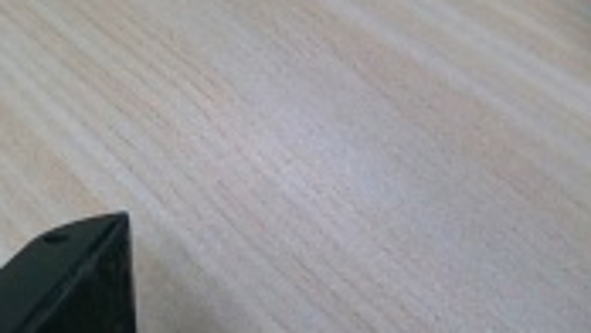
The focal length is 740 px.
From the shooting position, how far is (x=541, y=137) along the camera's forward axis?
122 millimetres

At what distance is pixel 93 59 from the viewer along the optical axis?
135 millimetres

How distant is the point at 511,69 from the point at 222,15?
0.175ft

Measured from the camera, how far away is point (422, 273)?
11.0 cm

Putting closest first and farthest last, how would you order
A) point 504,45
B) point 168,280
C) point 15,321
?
1. point 15,321
2. point 168,280
3. point 504,45

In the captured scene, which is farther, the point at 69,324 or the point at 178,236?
the point at 178,236

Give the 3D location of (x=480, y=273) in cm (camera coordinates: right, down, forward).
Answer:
(2.8, 1.6, 11.0)

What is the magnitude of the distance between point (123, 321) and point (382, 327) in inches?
1.53

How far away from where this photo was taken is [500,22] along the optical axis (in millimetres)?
135

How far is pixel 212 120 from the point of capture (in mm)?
127

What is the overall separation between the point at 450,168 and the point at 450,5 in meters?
0.036

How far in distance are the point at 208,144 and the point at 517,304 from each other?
0.056 metres

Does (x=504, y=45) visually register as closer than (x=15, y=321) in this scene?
No

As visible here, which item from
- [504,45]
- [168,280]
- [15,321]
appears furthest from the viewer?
[504,45]

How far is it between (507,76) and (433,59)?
0.013 meters

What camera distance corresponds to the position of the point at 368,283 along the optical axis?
110 mm

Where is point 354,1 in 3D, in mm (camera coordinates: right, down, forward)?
(11, -31, 139)

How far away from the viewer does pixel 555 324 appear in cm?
10.5

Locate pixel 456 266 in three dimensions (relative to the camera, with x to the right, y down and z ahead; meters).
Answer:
(0.025, 0.015, 0.111)

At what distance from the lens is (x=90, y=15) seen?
0.461ft

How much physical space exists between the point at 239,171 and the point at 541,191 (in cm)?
4.9

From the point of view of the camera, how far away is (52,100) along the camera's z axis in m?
0.131

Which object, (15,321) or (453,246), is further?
(453,246)
